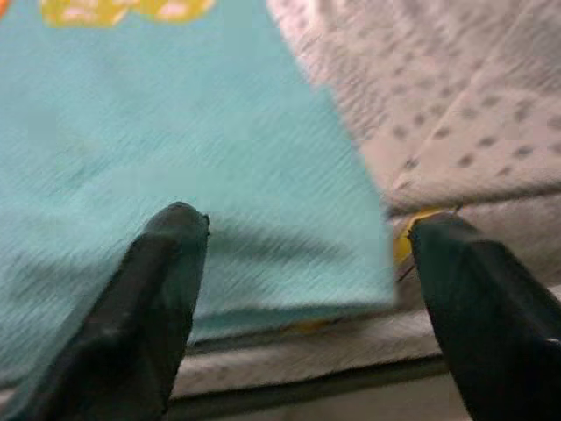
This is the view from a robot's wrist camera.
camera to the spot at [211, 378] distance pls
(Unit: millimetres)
188 millimetres.
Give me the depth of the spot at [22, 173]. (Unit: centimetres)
14.3 centimetres.
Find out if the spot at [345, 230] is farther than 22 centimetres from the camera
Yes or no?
No.
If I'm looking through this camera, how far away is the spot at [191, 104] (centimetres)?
17.0 centimetres.
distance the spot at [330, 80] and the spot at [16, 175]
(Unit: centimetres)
15.2 centimetres.
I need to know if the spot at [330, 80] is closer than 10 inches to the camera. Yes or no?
Yes.
